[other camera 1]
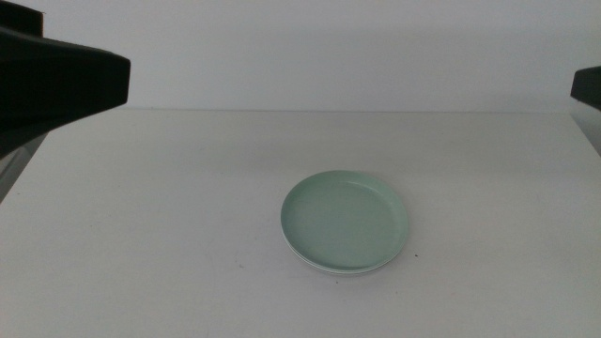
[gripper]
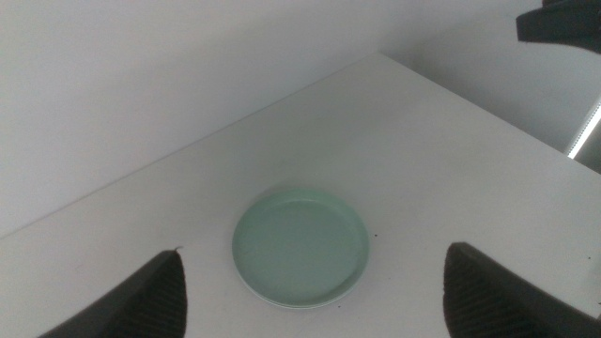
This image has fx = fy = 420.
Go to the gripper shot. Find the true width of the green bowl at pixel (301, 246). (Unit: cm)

19.0

